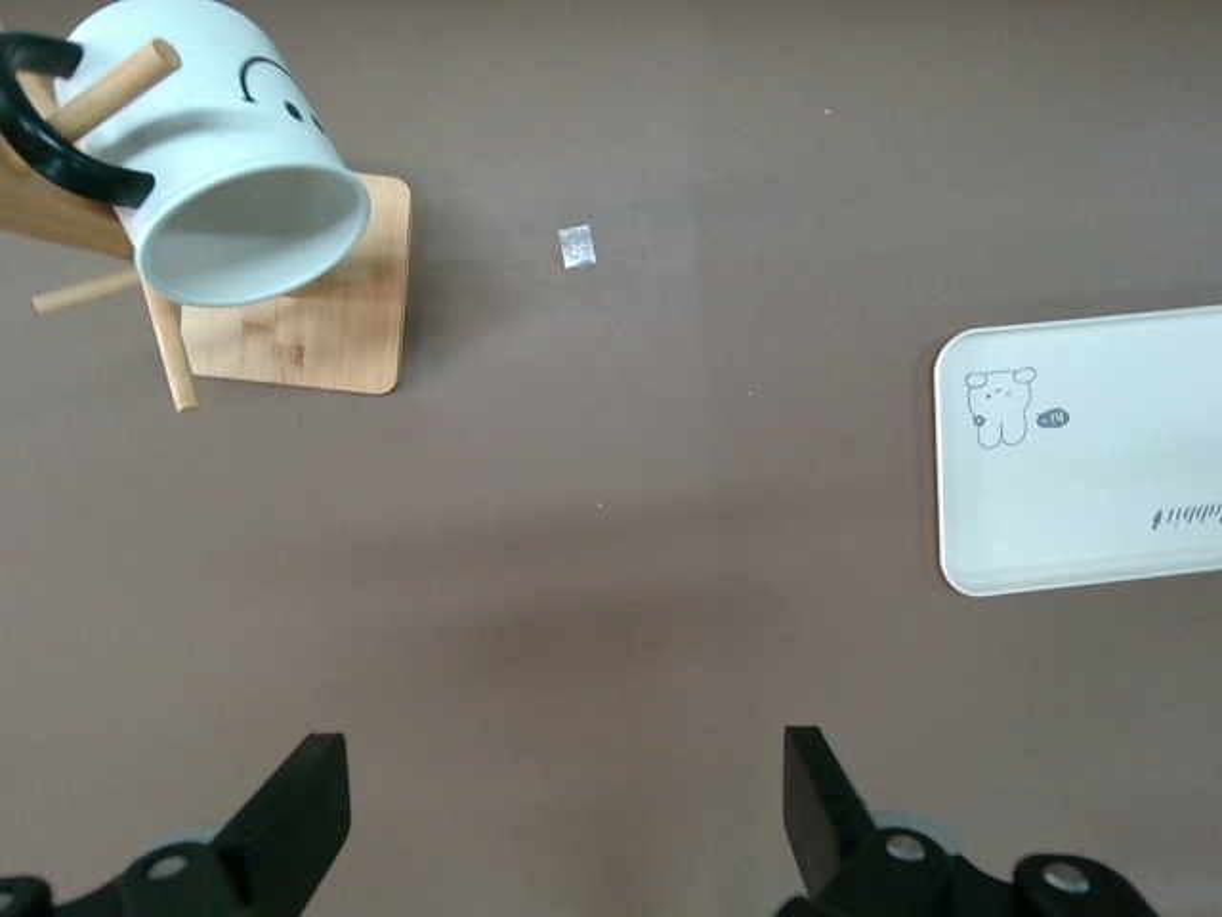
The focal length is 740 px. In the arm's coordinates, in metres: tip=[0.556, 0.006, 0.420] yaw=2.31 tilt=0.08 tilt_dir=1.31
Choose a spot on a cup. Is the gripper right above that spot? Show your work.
Cup: pixel (249, 163)
Where the gripper would land: (582, 464)
Offset right in the image: about -0.115 m
Offset up in the image: about 0.157 m
Image right, in the arm's axes = (cos(yaw), sin(yaw)) = (cos(2.31), sin(2.31)) = (-0.674, 0.739)
Image up, in the arm's axes = (-sin(yaw), cos(yaw)) = (-0.739, -0.674)
Move = offset right * image right + offset up * image up = -0.115 * (-0.674, 0.739) + 0.157 * (-0.739, -0.674) = (-0.039, -0.191) m
New position = tip + move = (0.556, 0.006) + (-0.039, -0.191) = (0.517, -0.185) m
Length of the move = sqrt((-0.039)^2 + (-0.191)^2) = 0.195 m
Lined up (within 0.02 m)? 0.195 >= 0.02, so no
